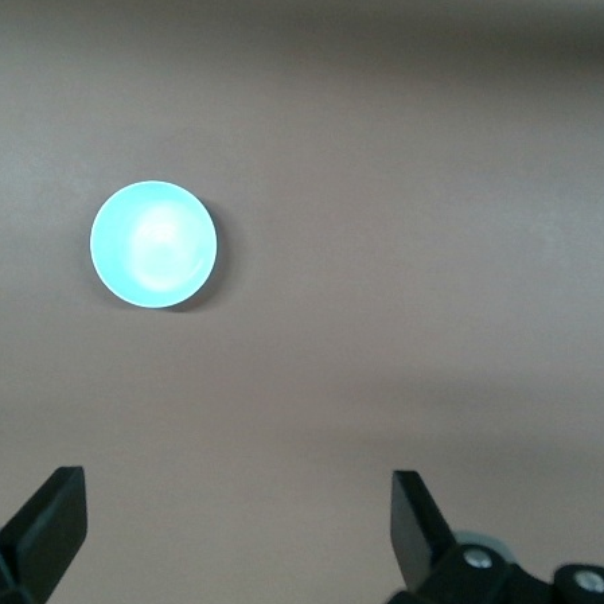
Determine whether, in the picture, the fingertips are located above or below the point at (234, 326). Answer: below
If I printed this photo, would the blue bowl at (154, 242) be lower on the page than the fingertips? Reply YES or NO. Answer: NO
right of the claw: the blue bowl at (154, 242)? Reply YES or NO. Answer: NO
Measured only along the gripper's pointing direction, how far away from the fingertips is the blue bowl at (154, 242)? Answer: roughly 37.8 centimeters
